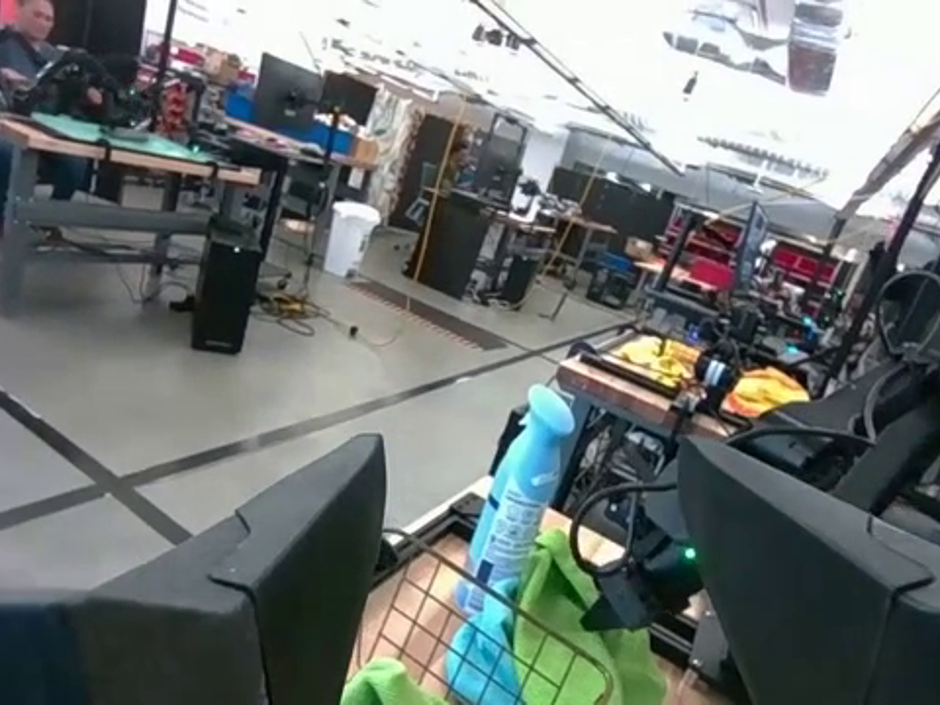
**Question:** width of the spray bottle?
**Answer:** 5.9 cm

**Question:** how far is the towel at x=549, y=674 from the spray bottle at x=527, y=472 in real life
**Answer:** 17.5 cm

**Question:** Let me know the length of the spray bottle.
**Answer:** 20.2 cm

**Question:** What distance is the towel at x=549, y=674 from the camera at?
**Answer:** 53.6 cm

